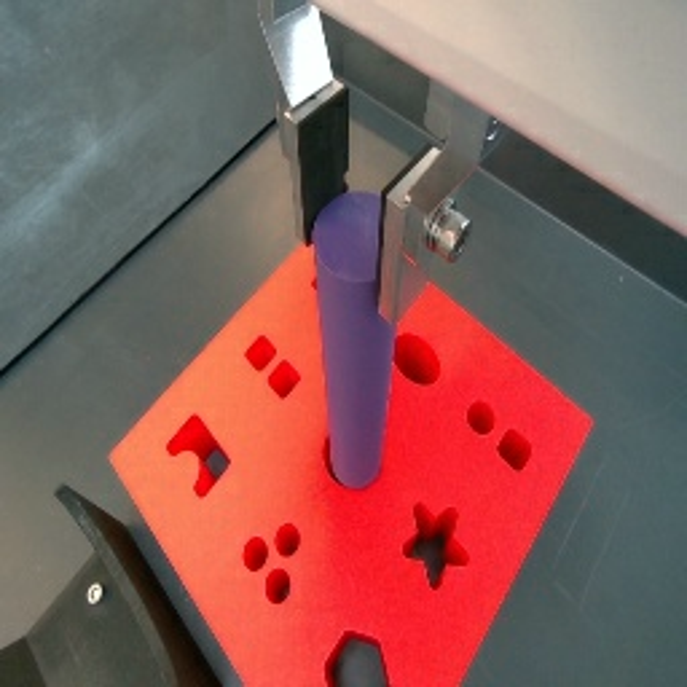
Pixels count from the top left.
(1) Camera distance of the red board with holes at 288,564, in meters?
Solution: around 0.244 m
